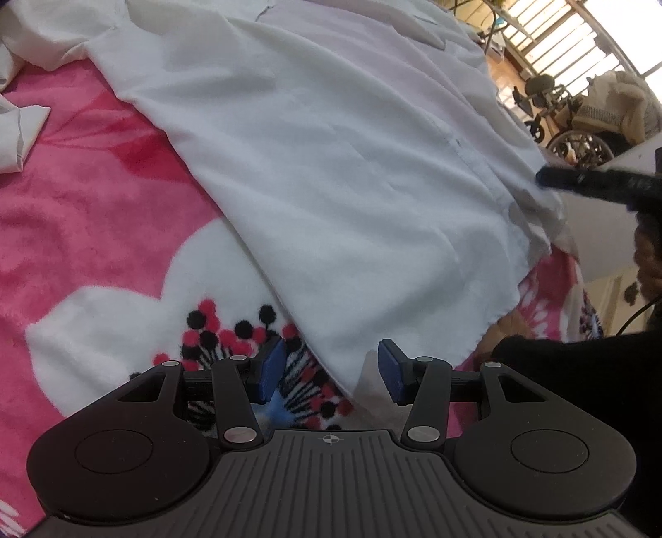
Along the viewing direction, how far away is the pink flowered blanket near [83, 231] (m)? Tell me briefly.
Answer: Approximately 0.117 metres.
What's the distance from my viewpoint to the wheelchair near [579, 137] (m)? Answer in a sentence.
Answer: The wheelchair near [579, 137] sits about 1.033 metres away.
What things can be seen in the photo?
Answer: A white cloth garment, a pink flowered blanket, a dark gripper, a hand with a black device, a wheelchair and a barred window.
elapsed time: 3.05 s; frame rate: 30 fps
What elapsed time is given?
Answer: 3.05 s
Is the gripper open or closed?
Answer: It is open.
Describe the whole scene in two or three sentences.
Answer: A white garment or cloth is spread over a pink blanket with a large flower pattern, seen from above a dark gripper. On the right, a hand holds a black device near a dark sleeve. In the background there is a wheelchair near a bright barred window.
